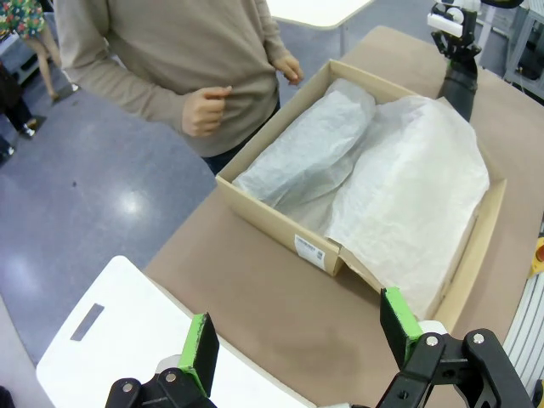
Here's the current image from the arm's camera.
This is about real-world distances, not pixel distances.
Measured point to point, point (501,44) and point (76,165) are 154 inches apart.
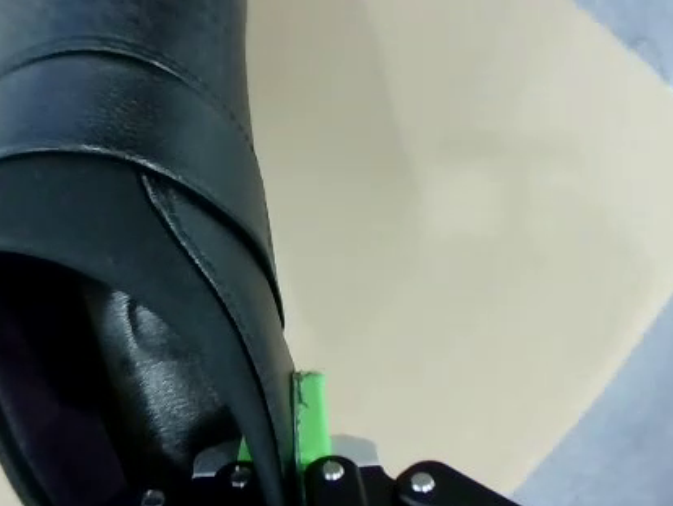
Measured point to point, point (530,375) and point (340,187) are 7 inches apart.
